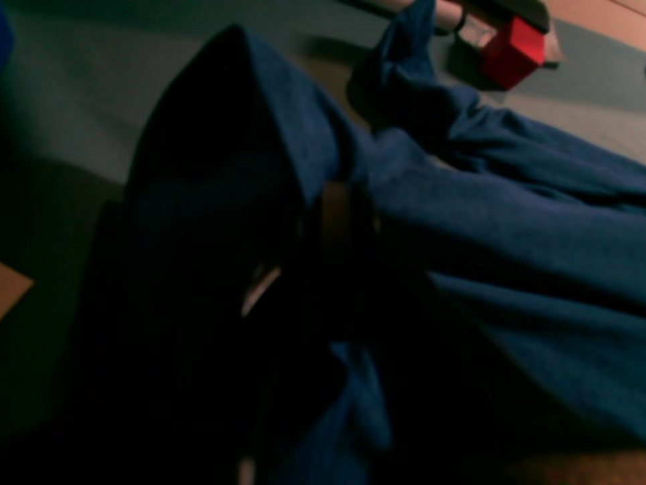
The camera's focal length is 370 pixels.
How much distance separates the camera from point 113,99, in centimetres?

approximately 17.3 cm

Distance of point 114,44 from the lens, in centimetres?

approximately 18.2 cm

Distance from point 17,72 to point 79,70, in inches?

approximately 0.9 in

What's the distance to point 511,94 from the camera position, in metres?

approximately 0.292 m

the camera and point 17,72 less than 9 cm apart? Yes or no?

no

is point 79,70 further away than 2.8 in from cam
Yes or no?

yes

